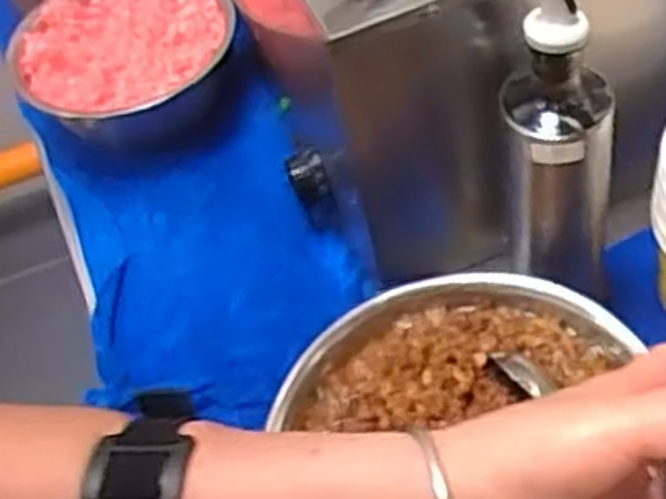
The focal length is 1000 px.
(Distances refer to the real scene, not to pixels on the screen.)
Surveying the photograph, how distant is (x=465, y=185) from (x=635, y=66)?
0.470ft

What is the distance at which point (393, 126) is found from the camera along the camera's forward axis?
0.66 m

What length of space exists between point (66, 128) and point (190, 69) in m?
0.12

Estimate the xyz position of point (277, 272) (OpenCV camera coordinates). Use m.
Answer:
(-0.040, 0.016, 0.752)

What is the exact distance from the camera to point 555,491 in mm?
332

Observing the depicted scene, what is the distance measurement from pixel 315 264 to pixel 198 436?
377 mm

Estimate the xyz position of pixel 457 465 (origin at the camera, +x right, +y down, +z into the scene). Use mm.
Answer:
(43, 73, 344)

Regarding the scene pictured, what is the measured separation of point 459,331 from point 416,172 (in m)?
0.15

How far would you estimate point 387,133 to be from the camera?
66.9 centimetres

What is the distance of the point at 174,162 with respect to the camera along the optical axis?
0.80m

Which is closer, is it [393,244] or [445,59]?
[445,59]

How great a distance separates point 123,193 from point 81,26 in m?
0.14

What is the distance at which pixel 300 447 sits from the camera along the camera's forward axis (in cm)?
36.8

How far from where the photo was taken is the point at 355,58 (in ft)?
1.96

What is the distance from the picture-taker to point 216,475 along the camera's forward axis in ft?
1.19

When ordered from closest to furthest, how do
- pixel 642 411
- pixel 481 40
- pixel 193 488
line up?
pixel 642 411 < pixel 193 488 < pixel 481 40

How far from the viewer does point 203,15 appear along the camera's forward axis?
793mm

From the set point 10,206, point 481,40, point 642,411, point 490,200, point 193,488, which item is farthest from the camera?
point 10,206

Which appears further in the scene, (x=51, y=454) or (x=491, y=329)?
(x=491, y=329)

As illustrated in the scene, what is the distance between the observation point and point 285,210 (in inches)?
30.30

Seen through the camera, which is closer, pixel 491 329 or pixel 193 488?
pixel 193 488

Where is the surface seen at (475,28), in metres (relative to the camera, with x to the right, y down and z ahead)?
(0.082, -0.127, 0.563)

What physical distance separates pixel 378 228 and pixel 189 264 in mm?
145
